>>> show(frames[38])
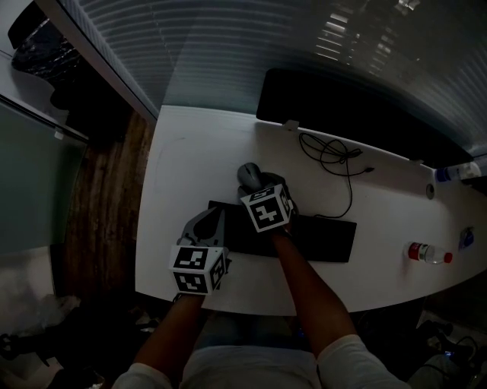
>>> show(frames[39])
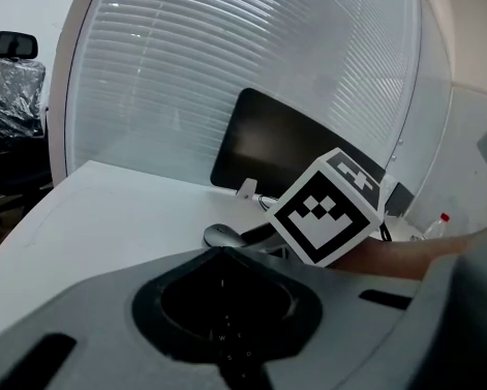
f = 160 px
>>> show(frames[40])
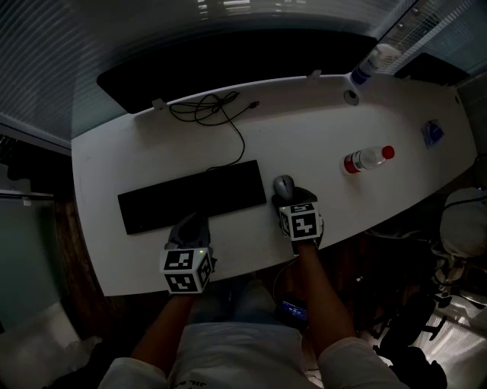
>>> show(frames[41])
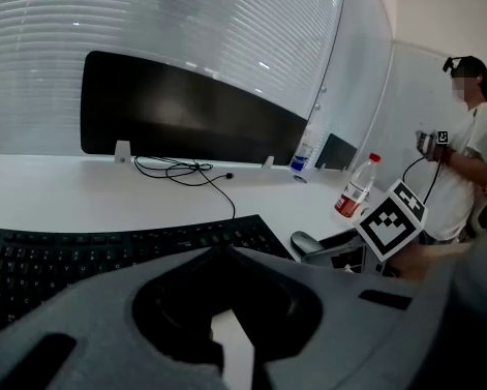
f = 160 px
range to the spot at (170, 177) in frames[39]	35 cm
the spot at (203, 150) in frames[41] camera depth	44 cm
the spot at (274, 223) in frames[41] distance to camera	35 cm
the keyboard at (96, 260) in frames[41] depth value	12 cm
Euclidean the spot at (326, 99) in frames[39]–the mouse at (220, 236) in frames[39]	46 cm
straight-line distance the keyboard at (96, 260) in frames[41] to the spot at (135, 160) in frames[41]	28 cm
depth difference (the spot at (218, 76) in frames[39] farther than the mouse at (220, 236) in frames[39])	4 cm
